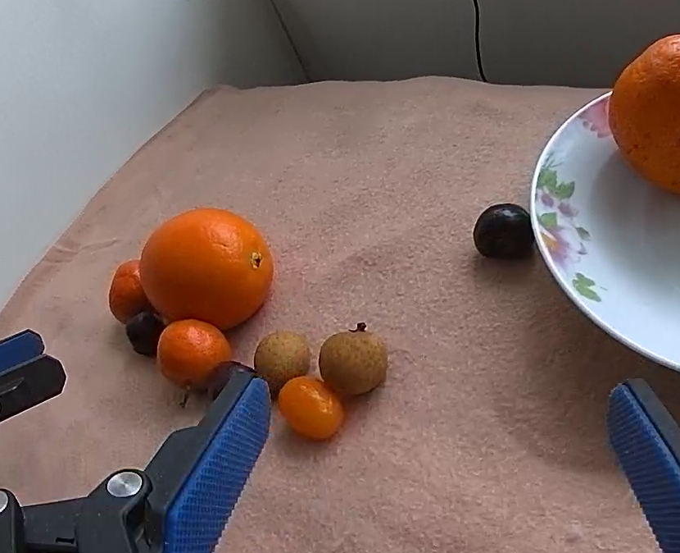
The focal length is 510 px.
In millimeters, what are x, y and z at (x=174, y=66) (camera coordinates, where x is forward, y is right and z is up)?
(487, -184, 217)

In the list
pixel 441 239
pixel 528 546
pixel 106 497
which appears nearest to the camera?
pixel 106 497

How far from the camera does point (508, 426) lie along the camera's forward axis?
17.4 centimetres

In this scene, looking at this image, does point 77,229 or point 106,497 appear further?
point 77,229

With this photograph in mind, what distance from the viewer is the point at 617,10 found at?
1.091 ft

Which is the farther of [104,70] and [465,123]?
[104,70]

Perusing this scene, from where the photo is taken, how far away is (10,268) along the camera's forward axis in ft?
1.291

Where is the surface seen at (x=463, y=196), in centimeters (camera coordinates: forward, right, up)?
(25.9, 6.5, 4.2)

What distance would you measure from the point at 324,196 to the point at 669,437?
25.4 centimetres

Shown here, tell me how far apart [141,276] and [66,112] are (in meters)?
0.254

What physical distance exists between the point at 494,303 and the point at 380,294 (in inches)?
2.21

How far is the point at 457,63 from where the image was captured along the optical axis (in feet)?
1.555

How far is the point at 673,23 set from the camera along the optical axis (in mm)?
310

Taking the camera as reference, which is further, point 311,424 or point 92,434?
point 92,434

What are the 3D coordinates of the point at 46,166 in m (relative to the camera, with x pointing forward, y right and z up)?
(0.404, -0.277, 0.094)

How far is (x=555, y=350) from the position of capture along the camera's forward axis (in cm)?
18.5

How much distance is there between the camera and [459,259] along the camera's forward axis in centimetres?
23.4

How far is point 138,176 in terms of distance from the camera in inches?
17.65

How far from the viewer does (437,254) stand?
0.240m

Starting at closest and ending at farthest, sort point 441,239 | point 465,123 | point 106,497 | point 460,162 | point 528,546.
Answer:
point 106,497 → point 528,546 → point 441,239 → point 460,162 → point 465,123

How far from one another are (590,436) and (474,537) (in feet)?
0.179

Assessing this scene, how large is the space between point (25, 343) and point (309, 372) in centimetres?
17.3

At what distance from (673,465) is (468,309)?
14.7 centimetres
